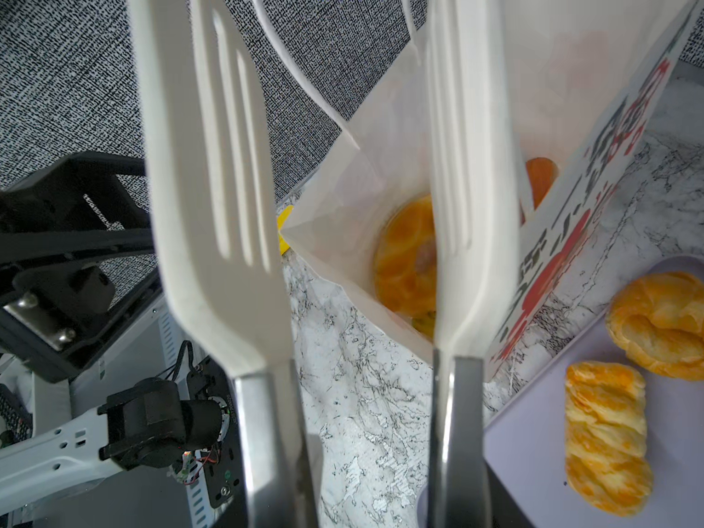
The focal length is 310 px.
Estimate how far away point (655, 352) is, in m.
0.26
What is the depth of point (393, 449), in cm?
36.8
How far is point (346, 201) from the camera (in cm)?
19.5
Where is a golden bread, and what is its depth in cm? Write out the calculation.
Pixel: (671, 318)
Edges: (655, 372), (694, 276)
Apparent size = sqrt((694 - 655)**2 + (372 - 276)**2) = 104 px
Physical size ~ 8.5 cm
Depth = focal length * physical size / apparent size = 310 * 8.5 / 104 = 25.3 cm
